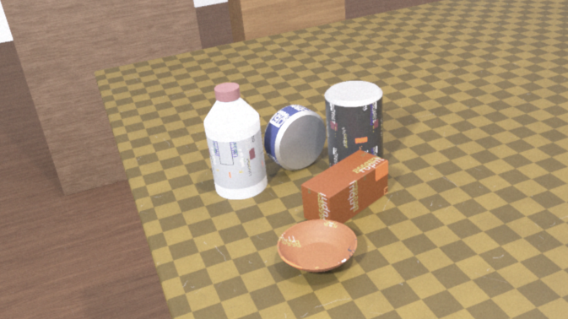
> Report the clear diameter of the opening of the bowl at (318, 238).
81 mm.
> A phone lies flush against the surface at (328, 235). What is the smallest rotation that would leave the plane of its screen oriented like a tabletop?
39°.
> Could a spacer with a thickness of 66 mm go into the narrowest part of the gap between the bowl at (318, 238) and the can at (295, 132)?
Yes.
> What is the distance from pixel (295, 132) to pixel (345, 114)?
78 mm.
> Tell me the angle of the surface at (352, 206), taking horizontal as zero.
90°.
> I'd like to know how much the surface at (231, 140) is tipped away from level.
89°.
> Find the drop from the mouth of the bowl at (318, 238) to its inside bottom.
17 mm.
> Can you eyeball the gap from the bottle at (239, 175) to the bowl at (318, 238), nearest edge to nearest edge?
115 mm.
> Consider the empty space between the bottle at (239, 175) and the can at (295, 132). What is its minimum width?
9 mm.
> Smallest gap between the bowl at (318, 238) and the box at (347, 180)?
8 mm.
